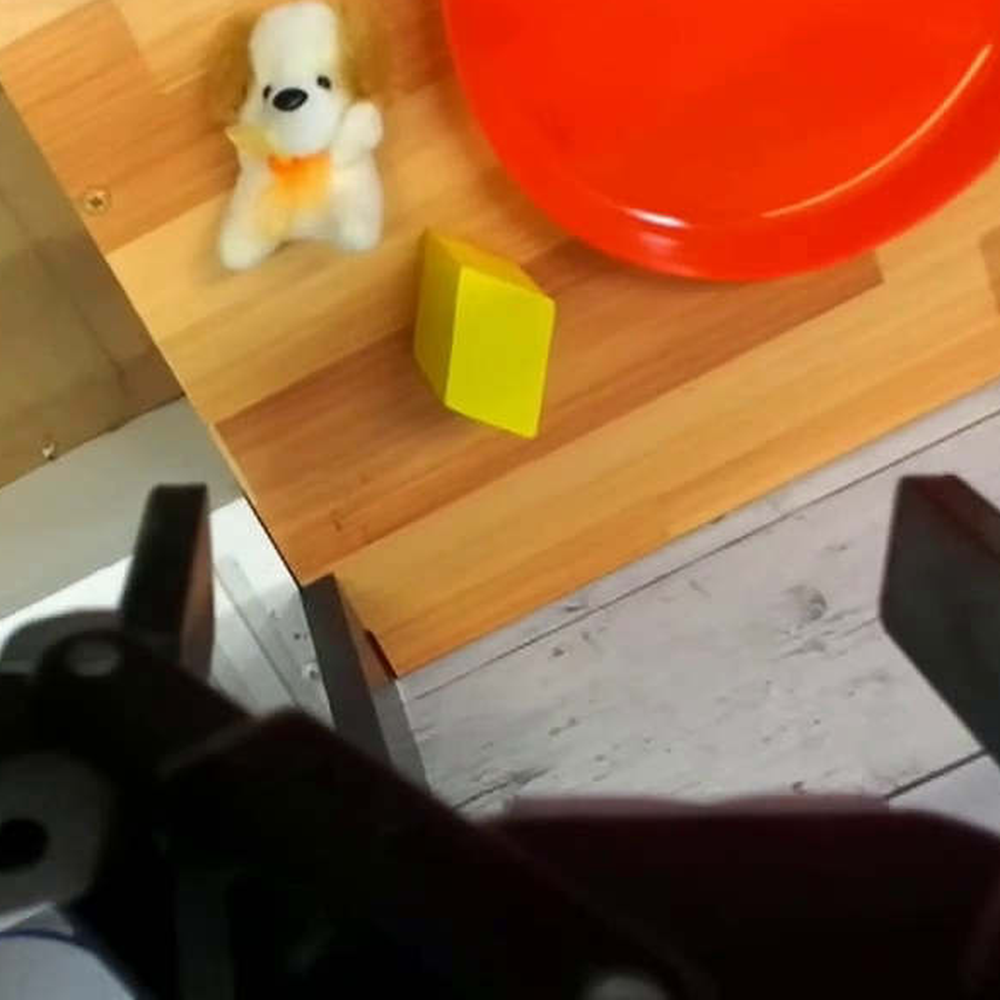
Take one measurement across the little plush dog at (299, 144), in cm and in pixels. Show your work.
Real span ≈ 5.8 cm
Opposite edges: (294, 4), (303, 238)
Apparent span = √((303 - 294)² + (238 - 4)²) = 234 px
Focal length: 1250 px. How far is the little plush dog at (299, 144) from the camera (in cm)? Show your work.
Depth = focal length · real span / apparent span = 1250 · 5.8 / 234 = 31.0 cm
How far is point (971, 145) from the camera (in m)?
0.337
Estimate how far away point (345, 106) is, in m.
0.311
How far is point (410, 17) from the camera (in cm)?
33.2
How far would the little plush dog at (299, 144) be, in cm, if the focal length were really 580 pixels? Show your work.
Depth = focal length · real span / apparent span = 580 · 5.8 / 234 = 14.4 cm
